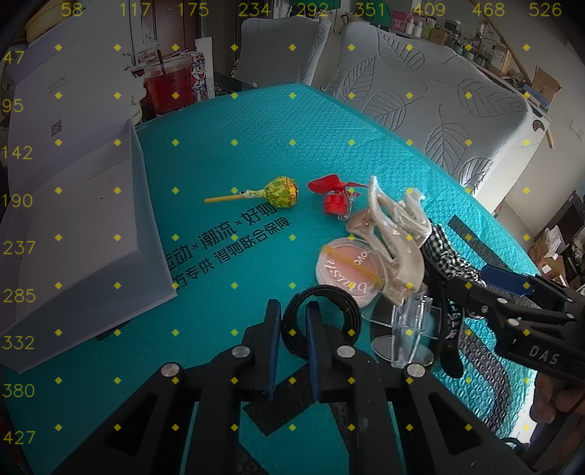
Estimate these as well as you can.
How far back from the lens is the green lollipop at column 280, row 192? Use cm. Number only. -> 18.1
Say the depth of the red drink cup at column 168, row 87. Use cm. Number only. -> 28.4
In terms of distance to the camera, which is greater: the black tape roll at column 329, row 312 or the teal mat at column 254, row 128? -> teal mat
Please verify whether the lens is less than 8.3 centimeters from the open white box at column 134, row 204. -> No
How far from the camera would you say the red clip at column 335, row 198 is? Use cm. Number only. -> 18.6
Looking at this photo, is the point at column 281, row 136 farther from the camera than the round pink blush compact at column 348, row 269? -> Yes
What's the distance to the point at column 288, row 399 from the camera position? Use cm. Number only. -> 11.0
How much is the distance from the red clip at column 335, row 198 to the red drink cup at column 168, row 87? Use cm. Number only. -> 34.1
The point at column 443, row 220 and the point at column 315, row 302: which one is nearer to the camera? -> point at column 315, row 302
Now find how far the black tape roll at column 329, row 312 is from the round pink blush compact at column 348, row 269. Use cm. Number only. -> 3.2
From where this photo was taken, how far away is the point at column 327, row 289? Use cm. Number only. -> 11.8
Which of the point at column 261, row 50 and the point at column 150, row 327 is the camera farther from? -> point at column 261, row 50
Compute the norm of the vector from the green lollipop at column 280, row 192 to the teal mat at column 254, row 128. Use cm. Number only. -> 14.8
